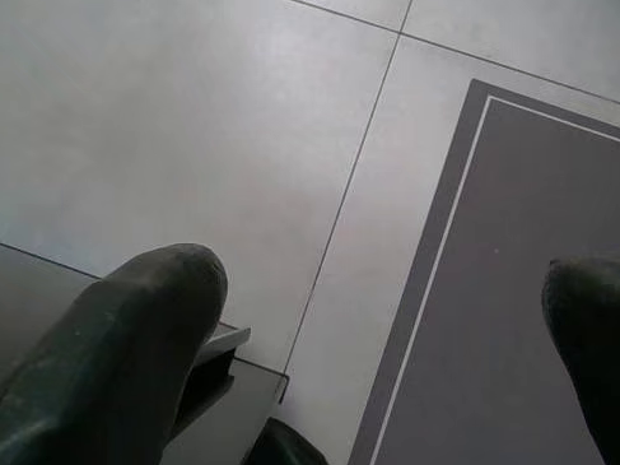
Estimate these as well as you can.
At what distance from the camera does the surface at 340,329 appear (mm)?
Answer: 657
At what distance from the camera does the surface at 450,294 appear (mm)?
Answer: 660
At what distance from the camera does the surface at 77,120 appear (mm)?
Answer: 715
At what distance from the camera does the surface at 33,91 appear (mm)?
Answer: 726
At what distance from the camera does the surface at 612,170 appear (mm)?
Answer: 679
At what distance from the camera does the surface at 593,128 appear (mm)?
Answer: 692
